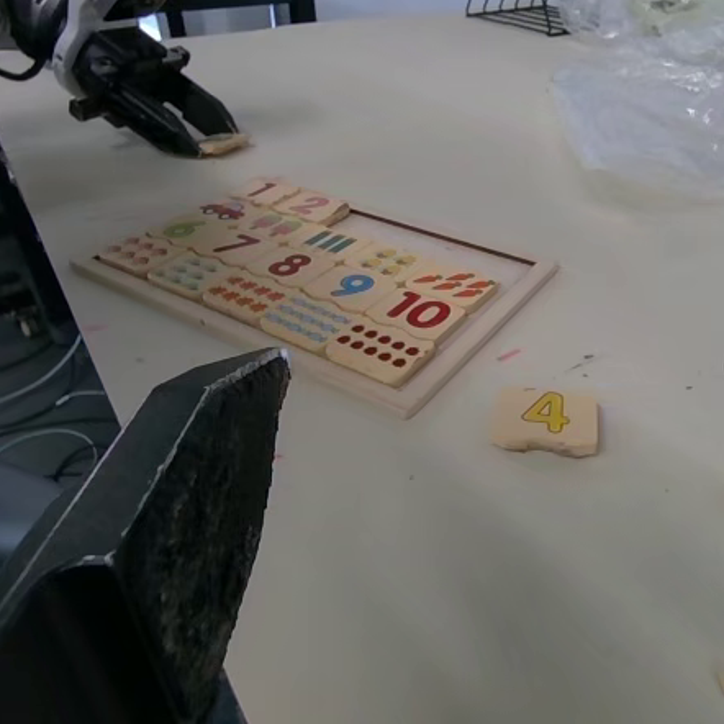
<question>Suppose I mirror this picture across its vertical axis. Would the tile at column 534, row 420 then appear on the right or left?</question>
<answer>Left.</answer>
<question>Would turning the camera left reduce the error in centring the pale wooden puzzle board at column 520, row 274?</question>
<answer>No.</answer>
